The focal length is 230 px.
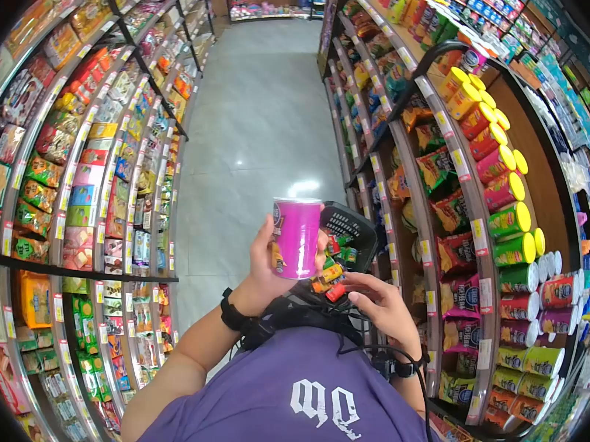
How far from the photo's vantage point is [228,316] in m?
0.356

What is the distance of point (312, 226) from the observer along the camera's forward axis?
1.028 feet

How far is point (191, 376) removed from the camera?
260 mm

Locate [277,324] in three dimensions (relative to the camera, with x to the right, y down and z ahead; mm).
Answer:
(-39, 235, 474)

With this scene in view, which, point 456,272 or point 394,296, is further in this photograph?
point 456,272

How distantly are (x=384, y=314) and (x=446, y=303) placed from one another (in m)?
0.479

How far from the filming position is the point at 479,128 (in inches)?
17.31

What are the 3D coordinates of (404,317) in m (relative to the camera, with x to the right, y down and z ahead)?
(0.183, 0.162, 0.324)

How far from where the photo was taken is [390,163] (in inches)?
42.78

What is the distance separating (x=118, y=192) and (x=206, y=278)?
2.637 ft

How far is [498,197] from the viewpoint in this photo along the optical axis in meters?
0.401

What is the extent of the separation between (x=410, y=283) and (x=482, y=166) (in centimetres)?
67.0

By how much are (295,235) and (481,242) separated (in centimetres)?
51.4

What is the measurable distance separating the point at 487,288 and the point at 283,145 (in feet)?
5.803

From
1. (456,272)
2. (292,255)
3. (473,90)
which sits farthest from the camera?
(456,272)

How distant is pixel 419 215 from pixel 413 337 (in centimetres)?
56.6

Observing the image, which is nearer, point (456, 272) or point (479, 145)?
point (479, 145)

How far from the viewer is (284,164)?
1.904m

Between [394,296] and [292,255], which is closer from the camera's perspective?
[292,255]

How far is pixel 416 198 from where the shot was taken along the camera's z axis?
0.780 meters

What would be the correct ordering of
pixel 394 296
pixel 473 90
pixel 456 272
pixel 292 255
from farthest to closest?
pixel 456 272 → pixel 473 90 → pixel 394 296 → pixel 292 255

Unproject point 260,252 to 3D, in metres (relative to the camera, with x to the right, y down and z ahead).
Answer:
(-0.051, 0.046, 0.326)

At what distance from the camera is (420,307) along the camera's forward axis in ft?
2.915
